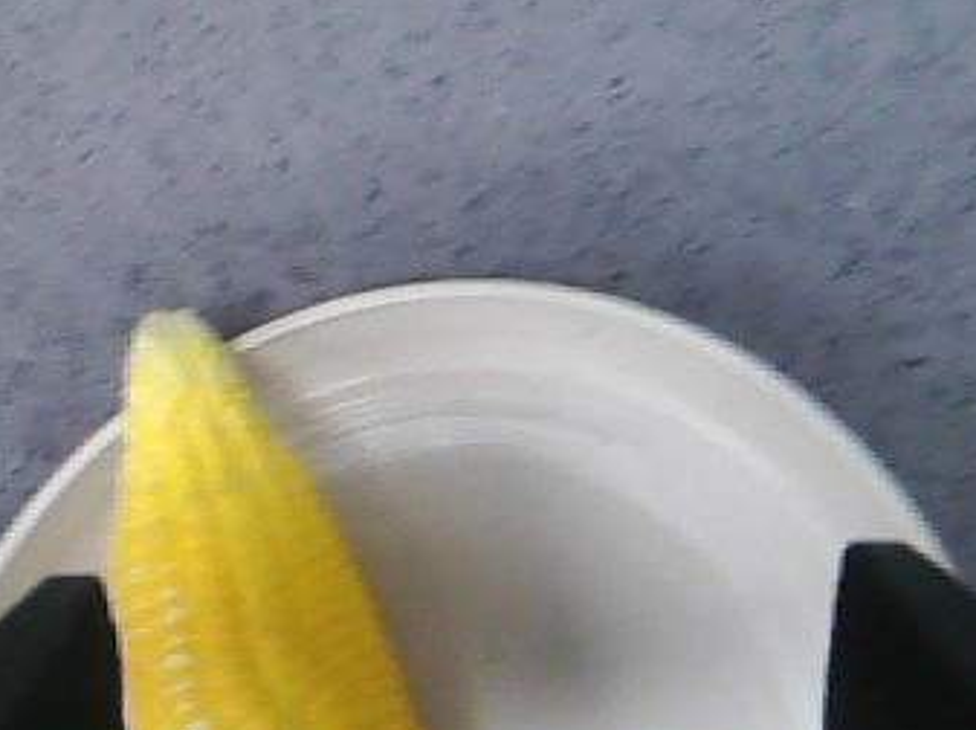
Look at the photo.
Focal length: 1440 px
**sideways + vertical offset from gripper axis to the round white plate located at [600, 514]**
The gripper should go 0.028 m to the right and 0.069 m down.

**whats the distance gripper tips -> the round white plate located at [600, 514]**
Around 0.159 m, I'd say.

